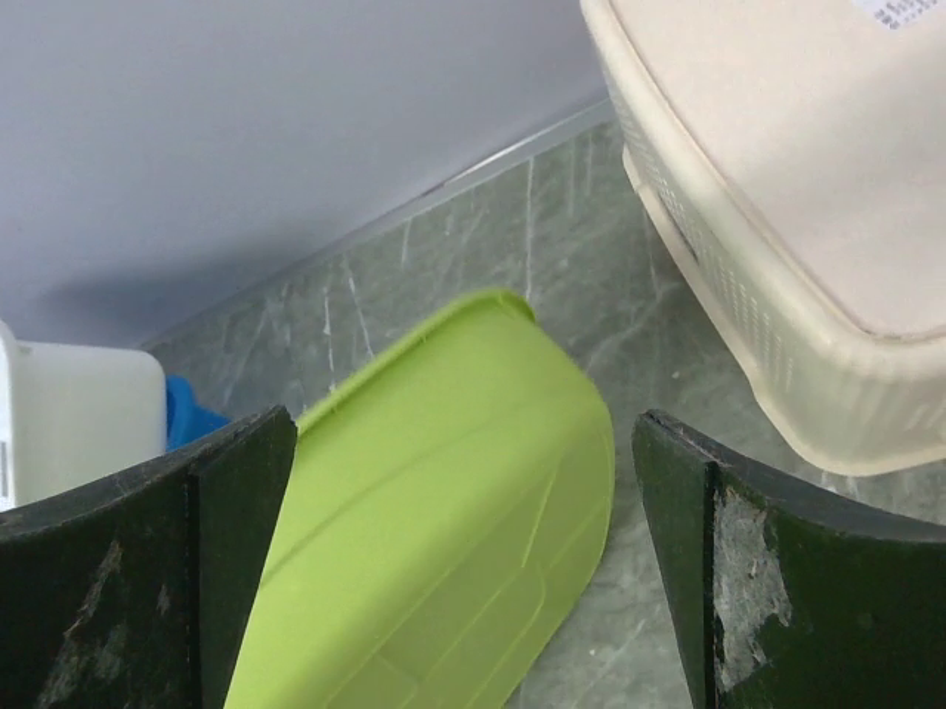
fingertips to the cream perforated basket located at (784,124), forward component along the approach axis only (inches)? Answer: 7.3 inches
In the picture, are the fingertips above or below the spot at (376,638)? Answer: above
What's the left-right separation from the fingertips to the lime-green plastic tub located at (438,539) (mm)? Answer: 15 millimetres to the left
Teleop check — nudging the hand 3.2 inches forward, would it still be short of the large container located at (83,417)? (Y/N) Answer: Y
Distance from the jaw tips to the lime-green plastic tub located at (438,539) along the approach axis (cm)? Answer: 0.8 centimetres
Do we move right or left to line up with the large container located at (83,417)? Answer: left
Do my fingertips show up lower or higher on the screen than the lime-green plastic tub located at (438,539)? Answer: higher
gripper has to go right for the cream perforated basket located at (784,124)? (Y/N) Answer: Y
